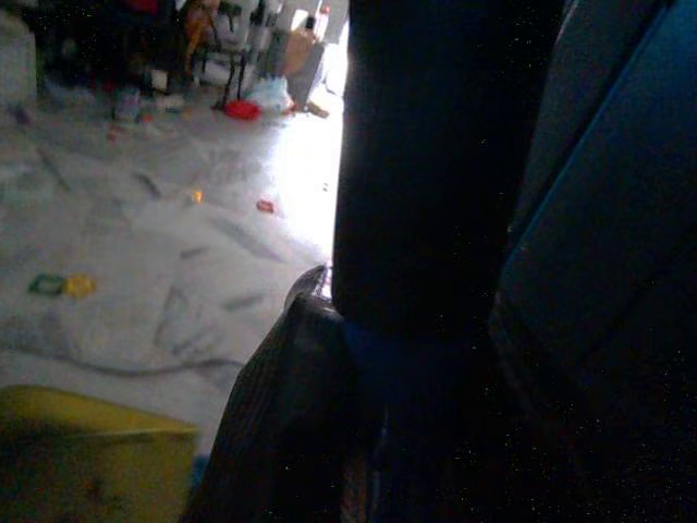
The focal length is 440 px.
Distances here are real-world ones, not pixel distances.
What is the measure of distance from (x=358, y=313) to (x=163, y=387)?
102.7 cm

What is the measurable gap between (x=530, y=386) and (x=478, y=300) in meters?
0.013

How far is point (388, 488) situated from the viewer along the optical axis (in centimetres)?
6.6

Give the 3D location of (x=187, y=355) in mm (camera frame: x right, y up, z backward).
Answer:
(-385, -238, -1059)

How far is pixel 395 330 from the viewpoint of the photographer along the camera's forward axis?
0.201ft

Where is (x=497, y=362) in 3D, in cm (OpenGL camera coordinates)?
(2.1, -1.5, -6.2)

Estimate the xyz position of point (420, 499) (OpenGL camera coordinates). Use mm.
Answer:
(11, -37, -67)

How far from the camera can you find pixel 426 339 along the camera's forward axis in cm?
6.2

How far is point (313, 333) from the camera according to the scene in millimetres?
63

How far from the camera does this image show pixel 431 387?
64mm

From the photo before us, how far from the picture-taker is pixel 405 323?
61mm

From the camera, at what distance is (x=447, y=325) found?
6.2 centimetres

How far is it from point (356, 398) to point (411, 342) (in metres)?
0.012

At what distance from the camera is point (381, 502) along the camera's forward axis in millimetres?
66

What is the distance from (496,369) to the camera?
6.2 cm
